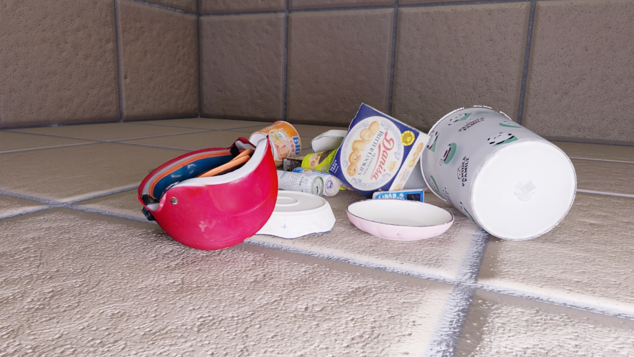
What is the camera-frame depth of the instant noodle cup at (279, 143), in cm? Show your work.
Opposite edges: (253, 144), (289, 123)
Actual size across the line of sight ≈ 13.6 cm
Size in pixels = √((289 − 253)² + (144 − 123)²) = 42 px
Focal length ≈ 450 px
Distance from the camera = focal length × actual size / size in pixels = 450 × 13.6 / 42 = 145.7 cm
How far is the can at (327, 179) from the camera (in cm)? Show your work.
Opposite edges: (297, 167), (334, 195)
Actual size across the line of sight ≈ 11.4 cm
Size in pixels = √((334 − 297)² + (195 − 167)²) = 46 px
Distance from the camera = focal length × actual size / size in pixels = 450 × 11.4 / 46 = 111.5 cm
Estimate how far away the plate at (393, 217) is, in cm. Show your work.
Opposite edges: (348, 218), (453, 222)
Actual size across the line of sight ≈ 19.3 cm
Size in pixels = √((453 − 348)² + (222 − 218)²) = 105 px
Distance from the camera = focal length × actual size / size in pixels = 450 × 19.3 / 105 = 82.7 cm
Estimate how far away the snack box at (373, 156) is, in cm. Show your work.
Opposite edges: (396, 119), (359, 192)
Actual size across the line of sight ≈ 18.5 cm
Size in pixels = √((396 − 359)² + (192 − 119)²) = 82 px
Distance from the camera = focal length × actual size / size in pixels = 450 × 18.5 / 82 = 101.5 cm
